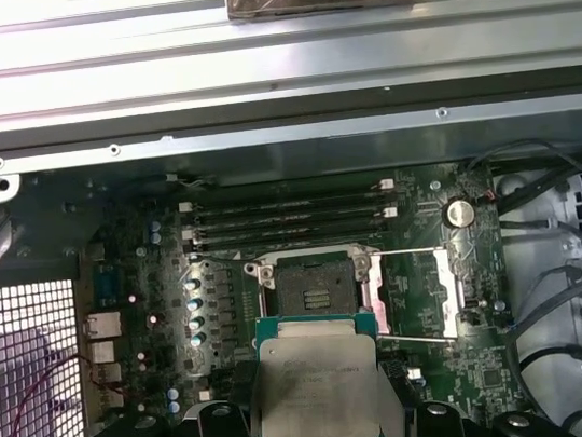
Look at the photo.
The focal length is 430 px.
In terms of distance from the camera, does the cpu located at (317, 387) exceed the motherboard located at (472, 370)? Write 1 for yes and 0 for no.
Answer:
0
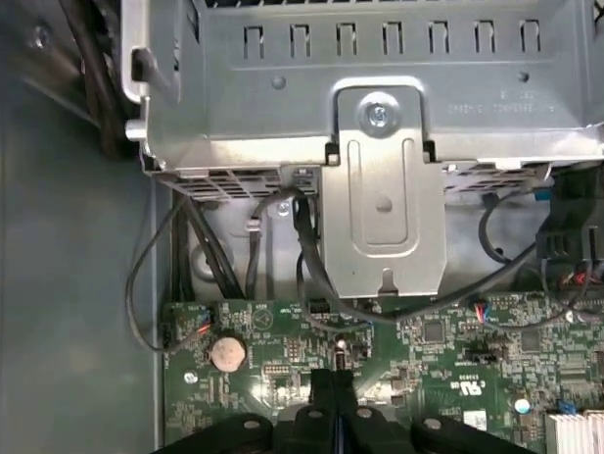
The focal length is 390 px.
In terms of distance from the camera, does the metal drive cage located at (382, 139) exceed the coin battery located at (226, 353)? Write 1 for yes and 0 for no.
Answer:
0
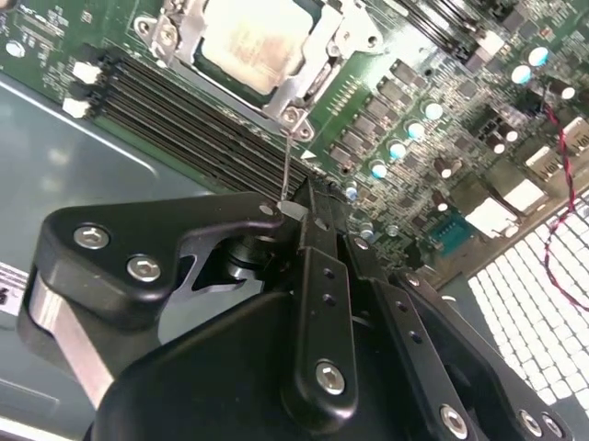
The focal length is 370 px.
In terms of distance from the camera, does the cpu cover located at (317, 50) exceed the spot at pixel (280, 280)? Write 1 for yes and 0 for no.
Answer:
1
